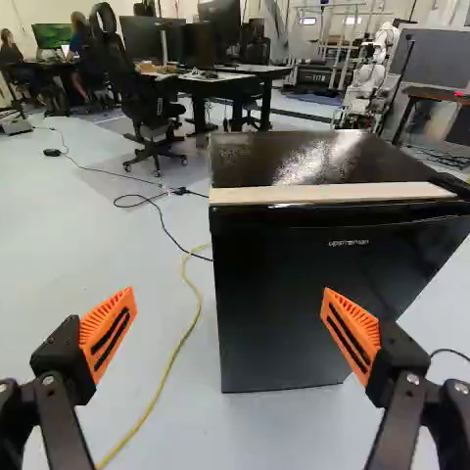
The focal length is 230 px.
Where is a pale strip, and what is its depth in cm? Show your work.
Location: (327, 193)
Endpoints: (208, 197), (446, 190)
Size in pixels = √((446 − 208)² + (197 − 190)²) = 238 px
True size ≈ 41.5 cm
Distance = focal length × true size ÷ size in pixels = 230 × 41.5 ÷ 238 = 40.1 cm
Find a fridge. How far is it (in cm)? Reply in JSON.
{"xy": [297, 305], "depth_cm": 50.4}
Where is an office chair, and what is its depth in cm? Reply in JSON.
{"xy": [147, 99], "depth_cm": 171.9}
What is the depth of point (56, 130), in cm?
347.4
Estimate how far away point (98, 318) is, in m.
0.14
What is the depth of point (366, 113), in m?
2.56
